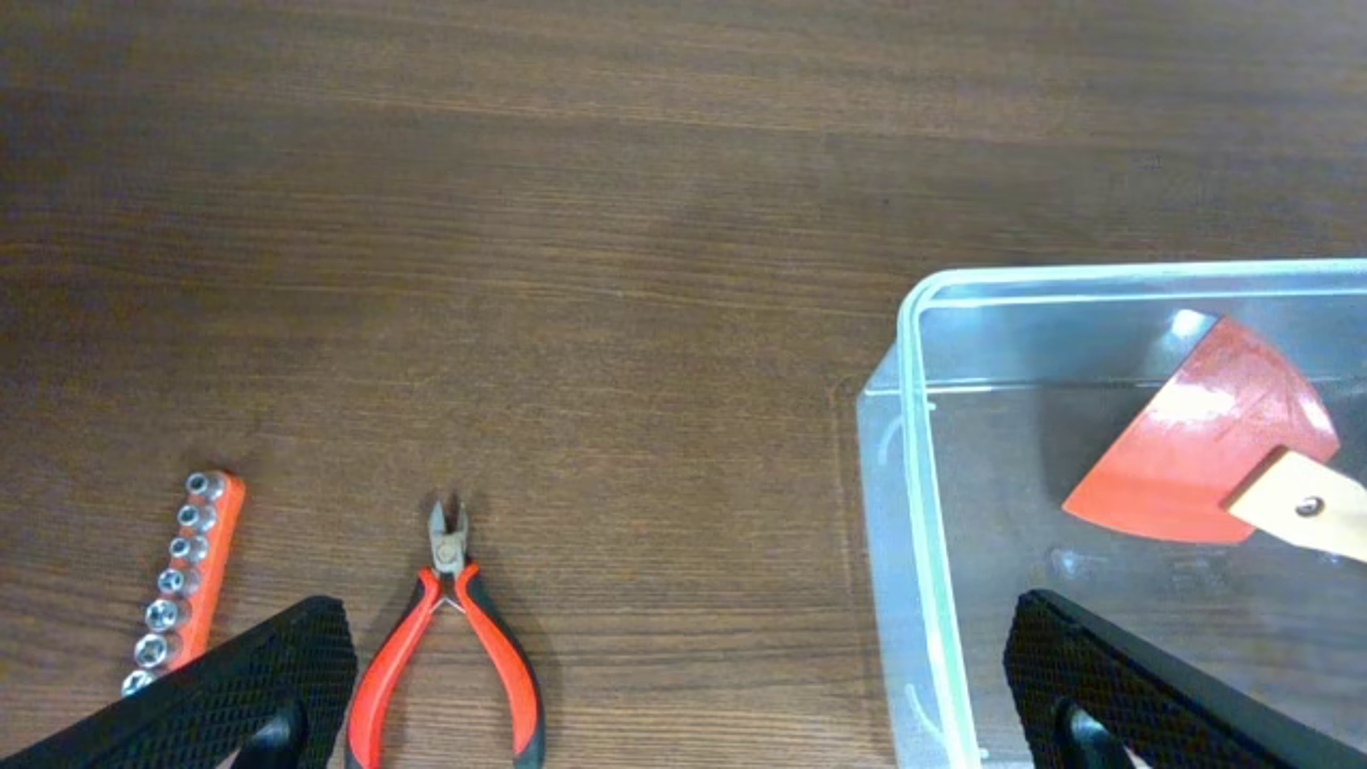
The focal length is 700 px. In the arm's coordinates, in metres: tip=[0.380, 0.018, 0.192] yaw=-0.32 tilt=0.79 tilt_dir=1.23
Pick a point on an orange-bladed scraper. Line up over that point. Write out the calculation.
Orange-bladed scraper: pixel (1231, 426)
Spot straight below the gripper: (671, 630)
Gap right in the image ≈ 0.223 m
Gap up in the image ≈ 0.078 m
Image right, in the arm's axes = (cos(yaw), sin(yaw)) = (cos(-0.32), sin(-0.32)) = (0.949, -0.315)
Image up, in the arm's axes = (-sin(yaw), cos(yaw)) = (0.315, 0.949)
Move = gap right × image right + gap up × image up = 0.223 × (0.949, -0.315) + 0.078 × (0.315, 0.949) = (0.236, 0.004) m
Target = tip + move = (0.380, 0.018) + (0.236, 0.004) = (0.616, 0.022) m
Distance to move = √(0.236² + 0.004²) = 0.236 m
Lined up to begin with (within 0.02 m)? 0.236 ≥ 0.02, so no
